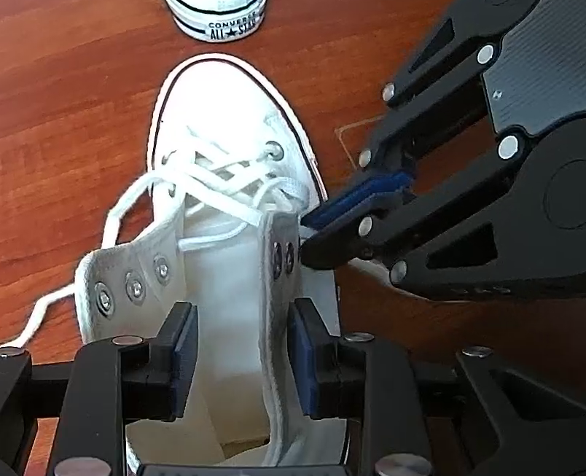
Q1. Tell me the distance between the camera and the surface at [510, 282].
A1. The range from the camera to the surface at [510, 282] is 13.0 cm.

Q2. What distance separates the surface at [41, 229] from the camera?
A2. In this image, the depth of the surface at [41, 229] is roughly 29.2 cm.

Q3. Quick sanity check: the surface at [346, 245] more than 9 cm out from the camera? True or false?
A3. true

Q4. distance from camera to the surface at [425, 82]?
A4. From the viewpoint of this photo, the surface at [425, 82] is 18.9 cm away.

